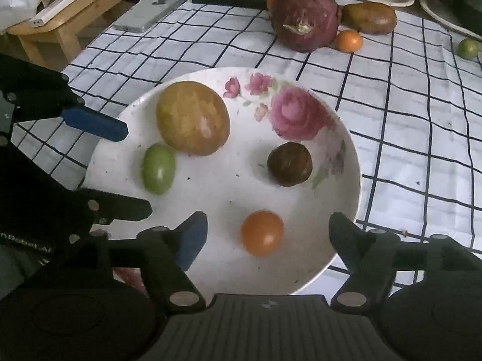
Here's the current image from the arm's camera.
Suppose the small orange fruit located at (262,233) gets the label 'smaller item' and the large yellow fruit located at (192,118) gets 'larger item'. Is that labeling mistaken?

no

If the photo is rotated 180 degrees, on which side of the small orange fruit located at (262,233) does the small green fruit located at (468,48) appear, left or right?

left

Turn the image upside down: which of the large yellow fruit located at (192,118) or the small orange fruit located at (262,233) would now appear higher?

the small orange fruit

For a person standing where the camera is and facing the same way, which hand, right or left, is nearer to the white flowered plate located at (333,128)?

right

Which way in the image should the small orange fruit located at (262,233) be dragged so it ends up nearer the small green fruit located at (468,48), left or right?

right

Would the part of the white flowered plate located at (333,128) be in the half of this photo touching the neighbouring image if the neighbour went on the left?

no

